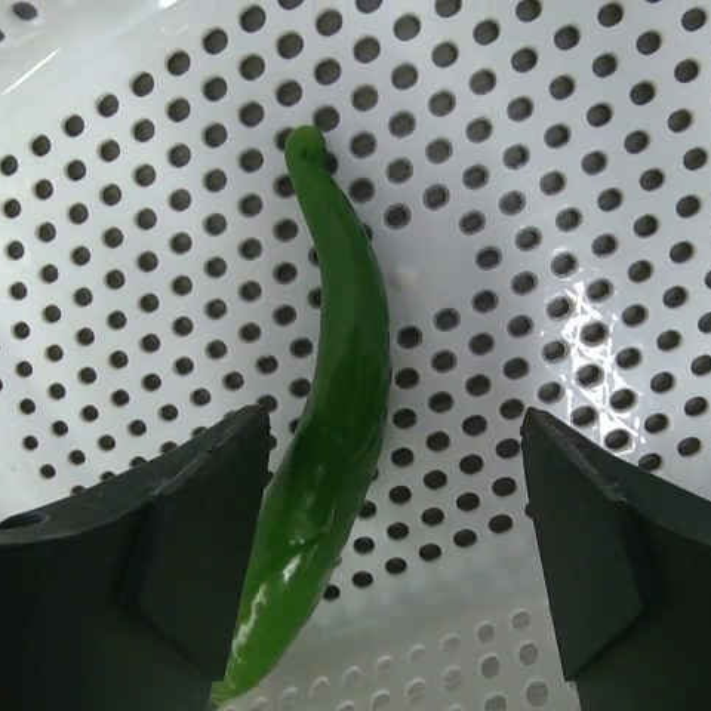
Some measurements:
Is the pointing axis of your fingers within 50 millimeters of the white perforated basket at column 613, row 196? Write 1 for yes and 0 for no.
0
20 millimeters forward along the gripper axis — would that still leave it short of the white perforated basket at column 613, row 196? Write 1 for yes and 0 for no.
1
